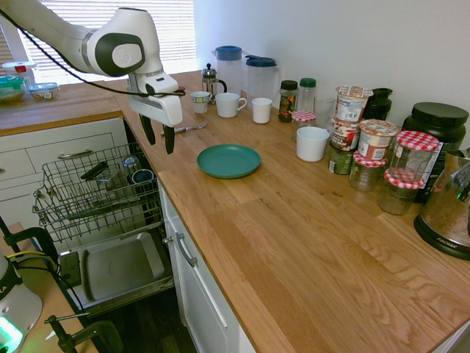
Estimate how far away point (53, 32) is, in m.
0.579
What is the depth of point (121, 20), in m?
0.592
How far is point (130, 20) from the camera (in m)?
0.600
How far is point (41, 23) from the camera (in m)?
0.553
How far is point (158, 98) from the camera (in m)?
0.671
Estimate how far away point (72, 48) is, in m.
0.601
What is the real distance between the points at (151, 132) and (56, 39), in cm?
31.1
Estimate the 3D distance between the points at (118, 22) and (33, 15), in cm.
15.0
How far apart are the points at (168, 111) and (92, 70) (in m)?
0.179
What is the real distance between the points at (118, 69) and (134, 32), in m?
0.092
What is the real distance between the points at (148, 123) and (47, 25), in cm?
31.3
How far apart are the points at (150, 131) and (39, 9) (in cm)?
36.3
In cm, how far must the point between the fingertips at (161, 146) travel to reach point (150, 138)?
4.3
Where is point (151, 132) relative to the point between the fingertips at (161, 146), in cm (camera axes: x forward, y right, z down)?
0.3, -3.1, -4.3
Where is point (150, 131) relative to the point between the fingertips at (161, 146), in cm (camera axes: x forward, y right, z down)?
0.0, -3.2, -4.5
